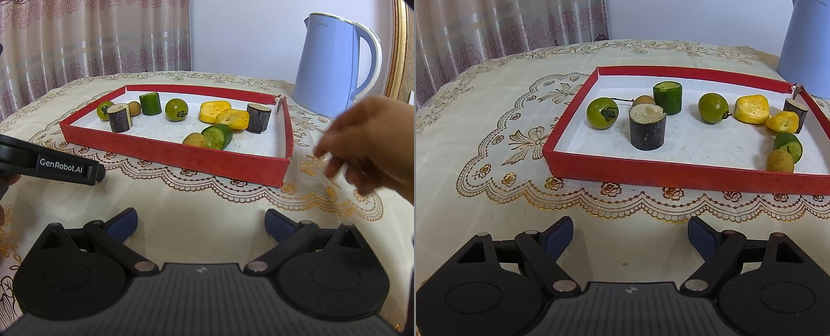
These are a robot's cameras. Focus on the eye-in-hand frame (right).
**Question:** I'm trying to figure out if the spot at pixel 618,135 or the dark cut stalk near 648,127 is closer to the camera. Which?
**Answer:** dark cut stalk near 648,127

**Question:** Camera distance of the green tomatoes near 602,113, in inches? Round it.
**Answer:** 9

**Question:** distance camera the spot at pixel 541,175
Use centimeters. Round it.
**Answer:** 20

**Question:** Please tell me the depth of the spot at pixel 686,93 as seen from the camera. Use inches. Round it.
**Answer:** 11

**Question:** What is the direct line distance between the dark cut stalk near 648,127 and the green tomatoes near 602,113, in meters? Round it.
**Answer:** 0.06

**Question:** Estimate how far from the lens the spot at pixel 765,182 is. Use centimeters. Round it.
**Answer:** 15

